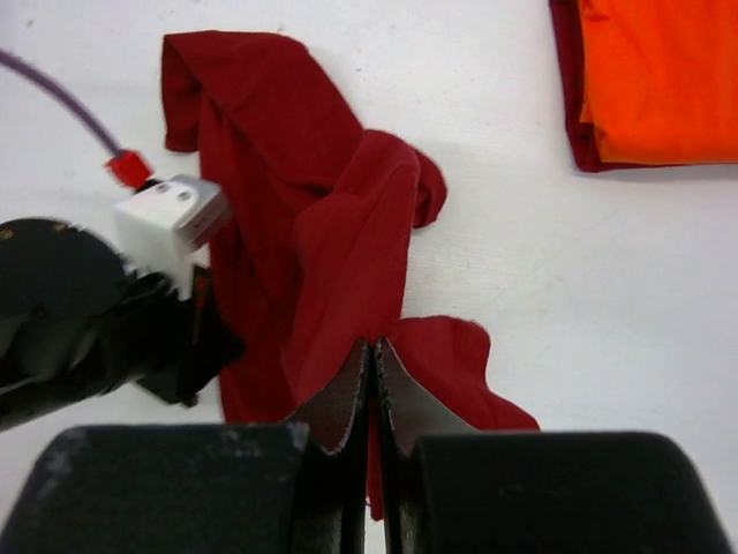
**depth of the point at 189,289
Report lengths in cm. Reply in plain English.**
That's 28.5 cm.

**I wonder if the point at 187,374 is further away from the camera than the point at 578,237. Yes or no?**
no

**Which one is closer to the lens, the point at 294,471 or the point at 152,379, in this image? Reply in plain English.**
Pretty sure it's the point at 294,471.

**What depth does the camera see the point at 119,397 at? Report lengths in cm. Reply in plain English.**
40.9 cm or so.

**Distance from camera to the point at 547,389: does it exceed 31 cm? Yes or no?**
yes

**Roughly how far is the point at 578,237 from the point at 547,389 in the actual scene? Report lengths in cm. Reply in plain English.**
Approximately 14.6 cm.

